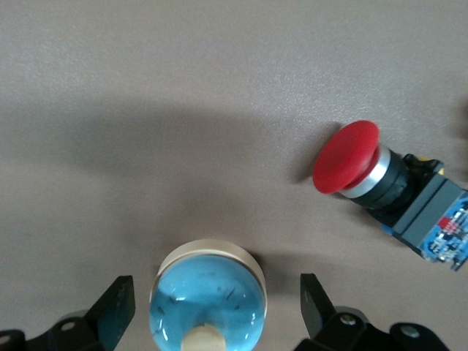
Q1. If a robot asked for the leftmost of the red button at (347, 157) and the bell at (208, 308) picked the red button at (347, 157), did it make a mistake?
A: no
B: yes
A1. B

Q2. Compared with the bell at (208, 308), which side edge of the frame is the red button at (347, 157) farther from, left or right?
A: left
B: right
A2. A

Q3. Reading the photo row by row from the top, which of the bell at (208, 308) or the red button at (347, 157) would you reach first?
A: the red button
B: the bell
A3. A

Q4. If a scanner read this picture from top to bottom, which of the red button at (347, 157) or the bell at (208, 308) would get scanned last?
A: the bell
B: the red button
A4. A

